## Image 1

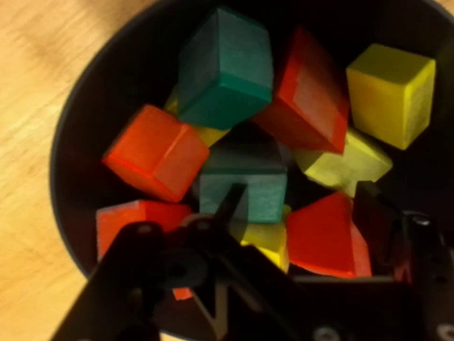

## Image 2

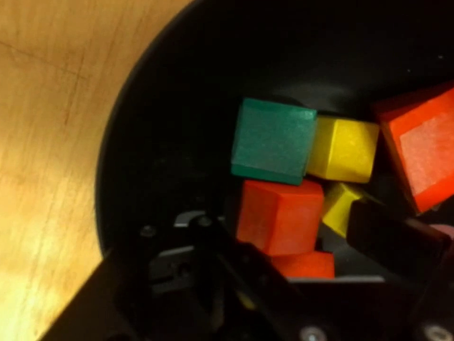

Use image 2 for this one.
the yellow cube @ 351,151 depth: 156 mm.
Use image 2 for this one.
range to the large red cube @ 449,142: 146 mm.
